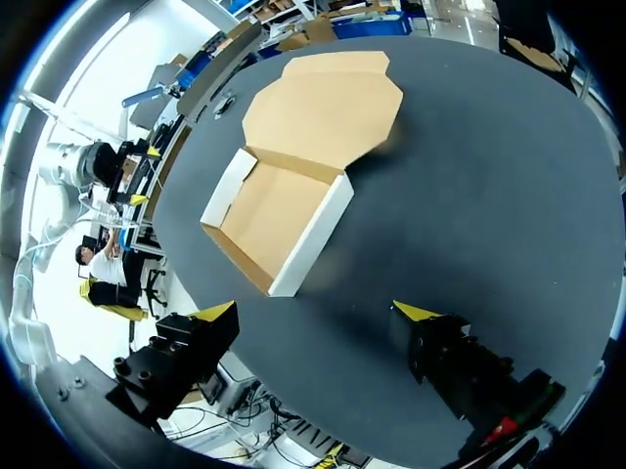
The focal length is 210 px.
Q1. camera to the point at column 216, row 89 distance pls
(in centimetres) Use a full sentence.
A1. Along the camera's viewing axis, the point at column 216, row 89 is 144 cm out.

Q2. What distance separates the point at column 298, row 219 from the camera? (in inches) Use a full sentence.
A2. From the viewpoint of this photo, the point at column 298, row 219 is 10 in away.

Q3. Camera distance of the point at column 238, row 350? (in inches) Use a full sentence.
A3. The point at column 238, row 350 lies at roughly 10 in from the camera.

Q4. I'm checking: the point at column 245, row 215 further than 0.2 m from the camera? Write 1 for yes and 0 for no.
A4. 1

